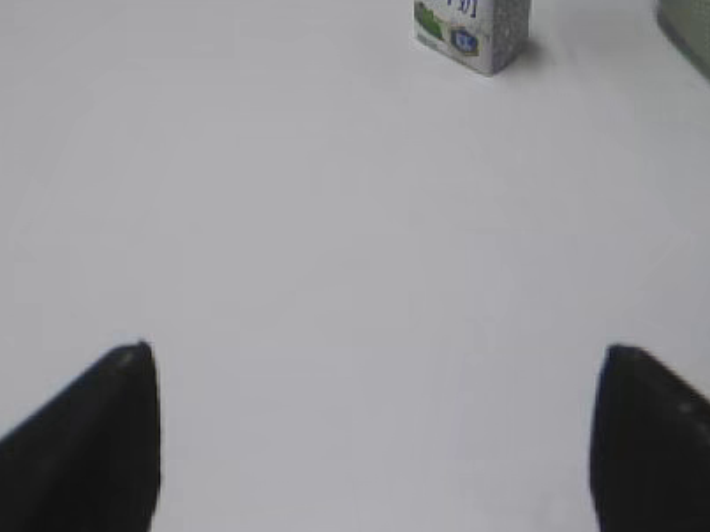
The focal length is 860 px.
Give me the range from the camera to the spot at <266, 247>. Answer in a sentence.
The spot at <266, 247> sits about 43.6 centimeters away.

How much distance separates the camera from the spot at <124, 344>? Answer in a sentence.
It's roughly 40.7 centimeters from the lens.

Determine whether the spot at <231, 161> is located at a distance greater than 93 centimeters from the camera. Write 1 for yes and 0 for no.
0

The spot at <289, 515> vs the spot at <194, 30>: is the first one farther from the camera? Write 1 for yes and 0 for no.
0

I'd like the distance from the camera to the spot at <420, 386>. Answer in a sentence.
It's 38.1 centimeters away.

